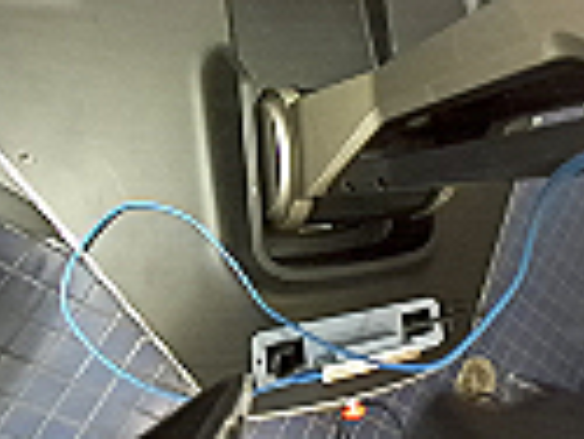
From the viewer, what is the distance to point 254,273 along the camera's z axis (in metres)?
0.389

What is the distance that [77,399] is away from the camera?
0.627 metres

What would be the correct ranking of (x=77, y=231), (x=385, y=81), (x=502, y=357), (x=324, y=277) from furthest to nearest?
(x=502, y=357) > (x=324, y=277) > (x=77, y=231) > (x=385, y=81)

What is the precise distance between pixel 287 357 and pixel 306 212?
14.8 cm

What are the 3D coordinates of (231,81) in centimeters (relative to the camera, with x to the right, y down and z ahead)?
(-5.4, -12.3, 37.8)

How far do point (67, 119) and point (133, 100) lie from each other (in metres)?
0.055

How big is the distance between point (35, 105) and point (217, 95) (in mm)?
147

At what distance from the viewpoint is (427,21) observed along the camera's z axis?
0.504 m

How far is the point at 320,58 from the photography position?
48.1 centimetres

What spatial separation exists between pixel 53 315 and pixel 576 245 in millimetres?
1174

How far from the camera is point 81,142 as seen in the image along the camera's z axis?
1.164ft

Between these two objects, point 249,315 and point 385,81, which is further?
point 249,315

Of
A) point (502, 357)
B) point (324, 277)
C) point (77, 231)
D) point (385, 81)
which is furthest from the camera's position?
point (502, 357)

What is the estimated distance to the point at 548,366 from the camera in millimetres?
1026

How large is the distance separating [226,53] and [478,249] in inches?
14.01

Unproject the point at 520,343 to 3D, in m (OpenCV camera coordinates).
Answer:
(0.553, 0.300, 0.986)

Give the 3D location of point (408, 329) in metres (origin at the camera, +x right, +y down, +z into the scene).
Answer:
(0.127, 0.120, 0.449)

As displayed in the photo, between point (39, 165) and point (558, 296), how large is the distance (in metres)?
1.145

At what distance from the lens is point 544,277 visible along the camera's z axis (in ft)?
3.326

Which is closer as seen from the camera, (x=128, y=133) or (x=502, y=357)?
(x=128, y=133)

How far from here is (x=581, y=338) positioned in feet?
3.526

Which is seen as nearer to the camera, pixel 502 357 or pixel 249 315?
pixel 249 315

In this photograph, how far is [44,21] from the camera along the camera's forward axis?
0.355 m
